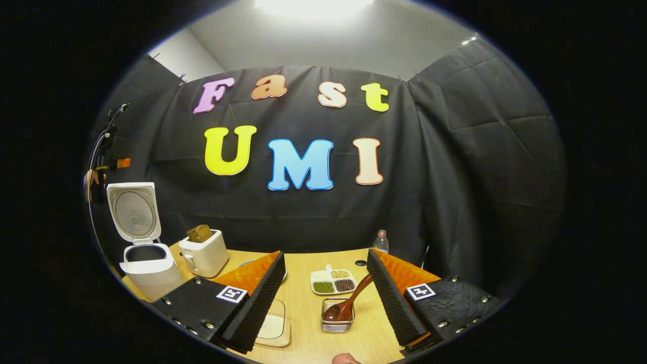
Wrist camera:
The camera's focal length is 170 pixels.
The wooden table at 308,303 — depth (centimetres)? Return JSON.
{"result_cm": 36.6}

Find the depth of the white toaster at 205,254. (in centimetres) Return JSON.
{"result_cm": 41.0}

The surface at 225,93 and the wooden spoon at 350,302: which is further from the camera? Return JSON.
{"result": "surface at 225,93"}

The small bottle at 383,241 is how far from the camera (centimetres)? Return JSON.
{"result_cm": 50.5}

How much distance lies between the wooden spoon at 350,302 and the white toaster at 205,254, point to point (centimetres)? Return JSON.
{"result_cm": 50.6}

Camera-to-surface at 339,123 range (centimetres)? Return JSON.
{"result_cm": 89.1}

